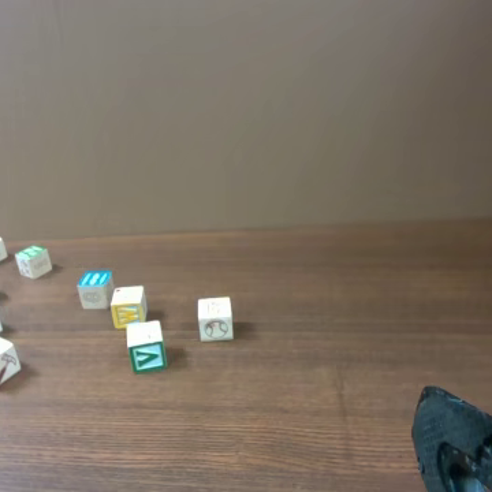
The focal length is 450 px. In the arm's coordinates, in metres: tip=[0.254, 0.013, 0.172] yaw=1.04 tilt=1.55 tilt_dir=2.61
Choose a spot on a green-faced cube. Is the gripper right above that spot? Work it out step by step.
Green-faced cube: at (148, 347)
Going straight down, the gripper lands: below the picture
Error right in the picture ≈ -0.058 m
Error up in the picture ≈ 0.227 m
Picture right, in the arm's axes = (cos(yaw), sin(yaw)) = (cos(1.04), sin(1.04)) = (0.506, 0.862)
Picture up, in the arm's axes = (-sin(yaw), cos(yaw)) = (-0.862, 0.506)
Move = error right · picture right + error up · picture up = -0.058 · (0.506, 0.862) + 0.227 · (-0.862, 0.506) = (-0.225, 0.065) m
New position = tip + move = (0.254, 0.013) + (-0.225, 0.065) = (0.029, 0.078) m
Length of the move = √((-0.225)² + 0.065²) = 0.234 m
Lined up (within 0.02 m)? 0.234 ≥ 0.02, so no
